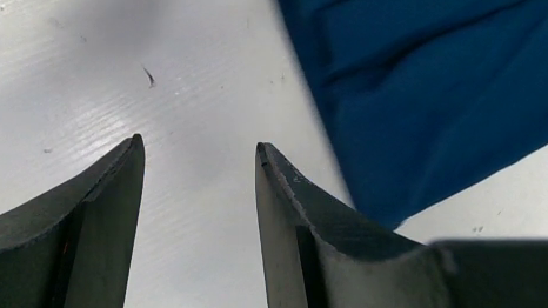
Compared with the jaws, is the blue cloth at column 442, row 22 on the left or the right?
Right.

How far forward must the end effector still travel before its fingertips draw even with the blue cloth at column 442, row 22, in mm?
Around 140 millimetres.

